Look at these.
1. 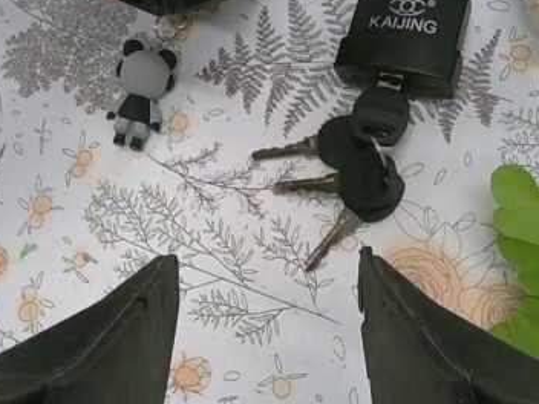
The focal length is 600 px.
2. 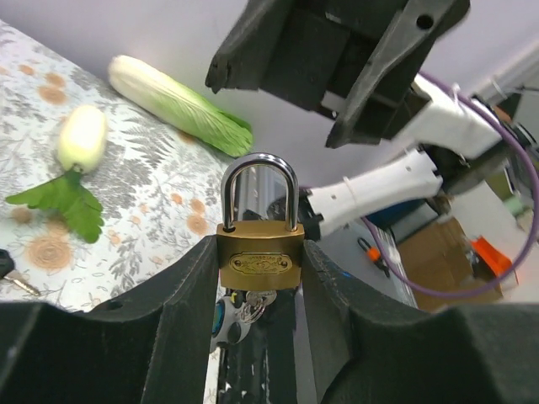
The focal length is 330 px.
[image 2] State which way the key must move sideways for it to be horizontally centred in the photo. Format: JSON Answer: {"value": "right"}
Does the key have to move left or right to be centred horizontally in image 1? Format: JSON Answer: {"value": "left"}
